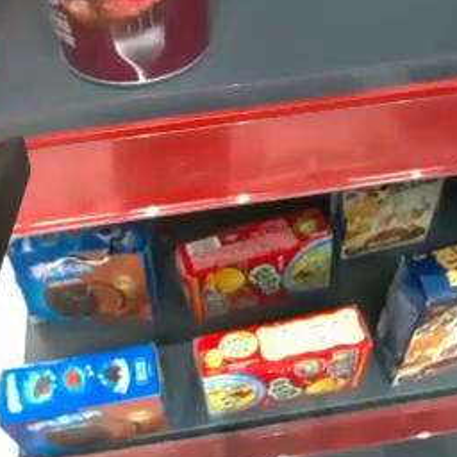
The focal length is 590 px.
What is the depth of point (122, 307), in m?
0.537
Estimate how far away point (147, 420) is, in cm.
45.0
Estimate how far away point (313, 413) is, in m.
0.481
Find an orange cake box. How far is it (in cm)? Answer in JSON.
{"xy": [274, 361], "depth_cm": 44.4}
